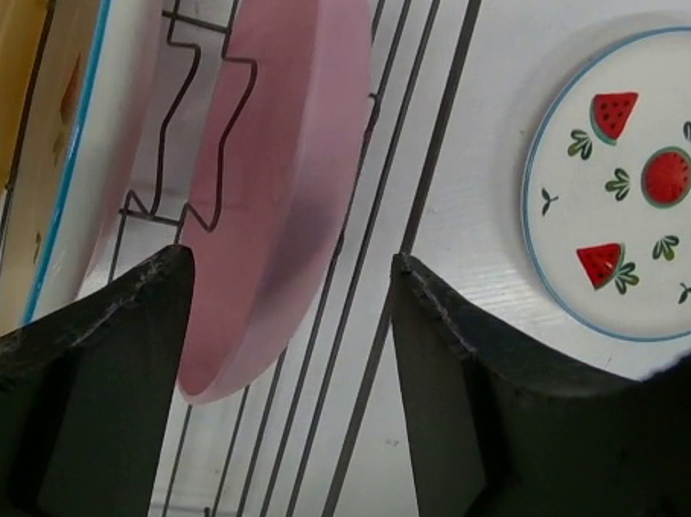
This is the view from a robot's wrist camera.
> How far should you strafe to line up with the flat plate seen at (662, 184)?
Right by 9.4 inches
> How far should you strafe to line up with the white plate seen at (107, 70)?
Left by 1.7 inches
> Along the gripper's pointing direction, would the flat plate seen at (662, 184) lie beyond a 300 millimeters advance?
No
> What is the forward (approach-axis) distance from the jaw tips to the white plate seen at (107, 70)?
About 1.3 inches
